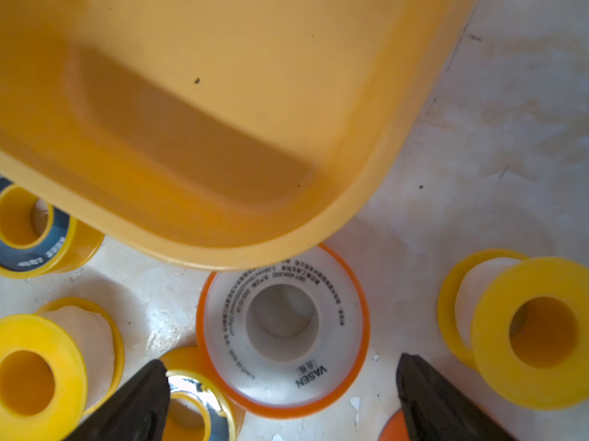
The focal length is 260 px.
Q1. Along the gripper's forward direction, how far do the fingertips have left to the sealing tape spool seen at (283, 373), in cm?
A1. 1.0 centimetres from the fingertips.

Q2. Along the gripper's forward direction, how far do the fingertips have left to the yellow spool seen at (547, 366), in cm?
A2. 0.9 centimetres from the fingertips.

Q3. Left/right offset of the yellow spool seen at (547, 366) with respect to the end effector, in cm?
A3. 10.6 centimetres to the right.

